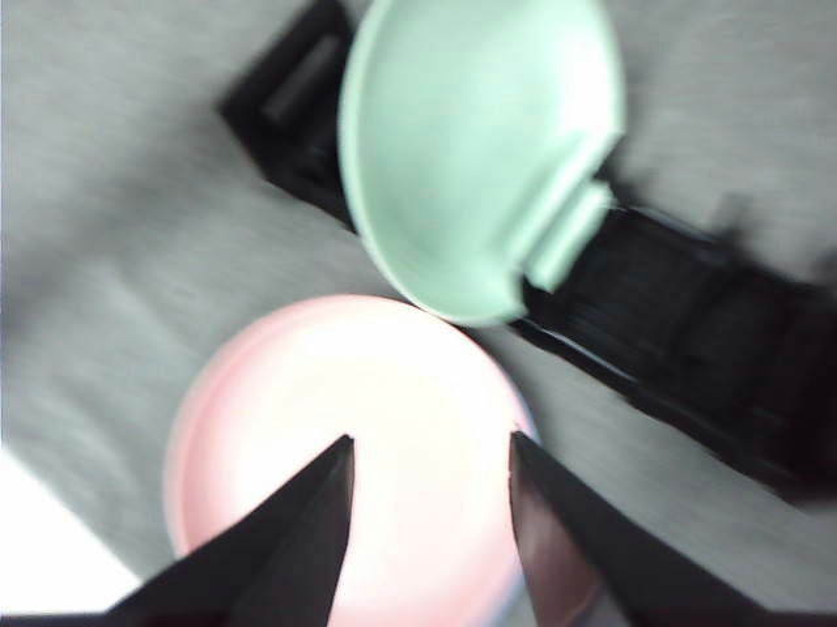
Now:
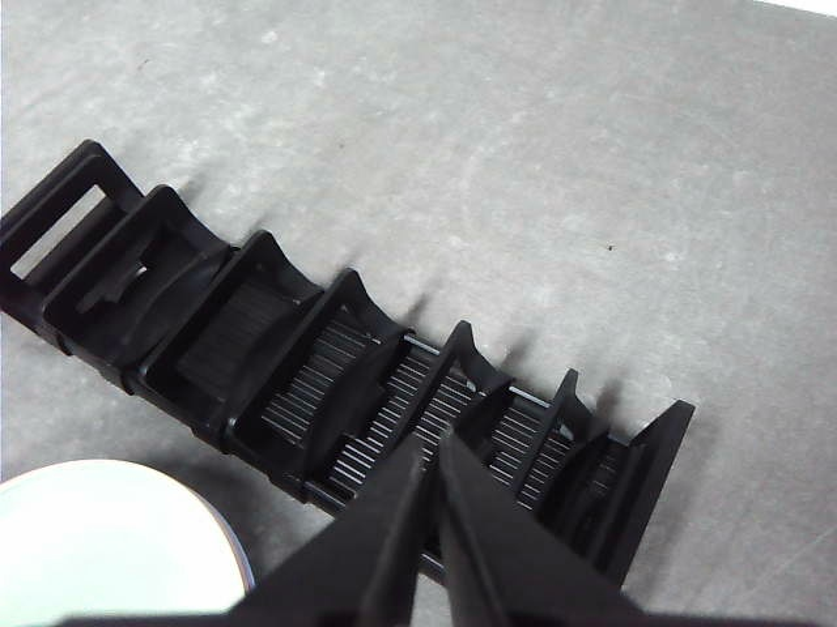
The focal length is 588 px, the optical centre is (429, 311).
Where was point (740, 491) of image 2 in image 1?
out of view
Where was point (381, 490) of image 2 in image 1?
on the gripper
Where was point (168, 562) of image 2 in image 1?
[419, 387]
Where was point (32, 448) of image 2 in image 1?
[278, 282]
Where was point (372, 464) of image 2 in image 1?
[603, 321]
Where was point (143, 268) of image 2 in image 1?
hidden
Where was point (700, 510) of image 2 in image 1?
out of view
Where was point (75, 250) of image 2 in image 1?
[312, 96]
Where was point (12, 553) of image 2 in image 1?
[275, 370]
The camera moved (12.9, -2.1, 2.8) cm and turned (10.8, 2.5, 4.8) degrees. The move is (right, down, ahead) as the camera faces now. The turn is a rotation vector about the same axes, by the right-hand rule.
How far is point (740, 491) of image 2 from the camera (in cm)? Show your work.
Same point in image 1: out of view, so can't triangulate
Estimated depth: about 31.3 cm
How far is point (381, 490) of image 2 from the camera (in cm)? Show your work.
Same point in image 1: it moves with the camera, so can't triangulate
Estimated depth: about 9.5 cm
